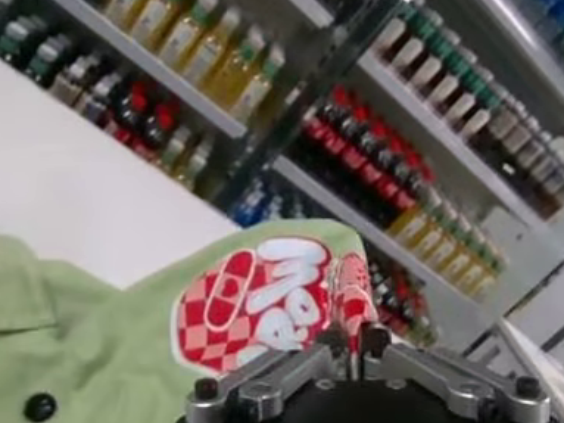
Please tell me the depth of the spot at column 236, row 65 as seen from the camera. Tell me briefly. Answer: The spot at column 236, row 65 is at a depth of 124 cm.
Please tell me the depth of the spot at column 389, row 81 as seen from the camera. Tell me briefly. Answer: The spot at column 389, row 81 is at a depth of 126 cm.
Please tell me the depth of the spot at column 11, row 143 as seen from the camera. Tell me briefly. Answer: The spot at column 11, row 143 is at a depth of 42 cm.
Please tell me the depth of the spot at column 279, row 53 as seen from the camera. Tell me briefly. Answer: The spot at column 279, row 53 is at a depth of 127 cm.
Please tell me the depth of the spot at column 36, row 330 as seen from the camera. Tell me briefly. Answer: The spot at column 36, row 330 is at a depth of 31 cm.
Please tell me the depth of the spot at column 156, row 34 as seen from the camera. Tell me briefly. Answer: The spot at column 156, row 34 is at a depth of 120 cm.
